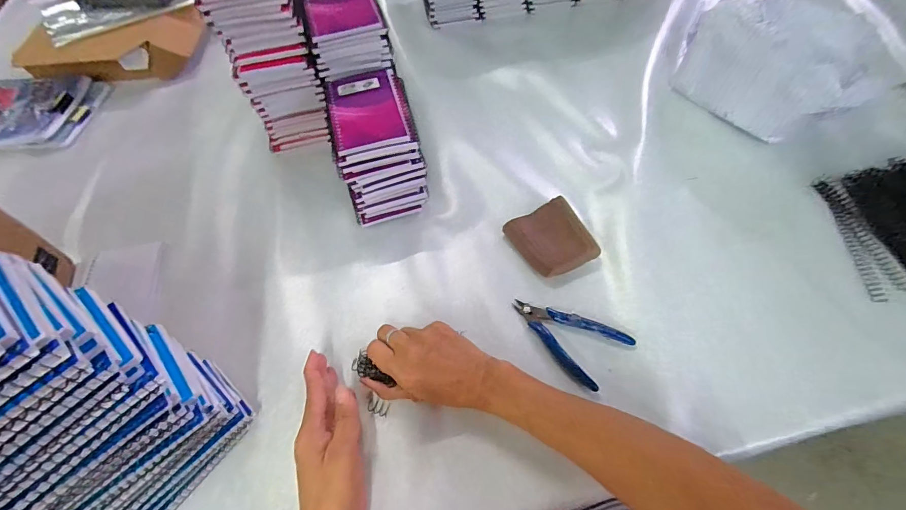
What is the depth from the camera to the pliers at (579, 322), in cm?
40.9
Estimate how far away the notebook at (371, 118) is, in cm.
47.2
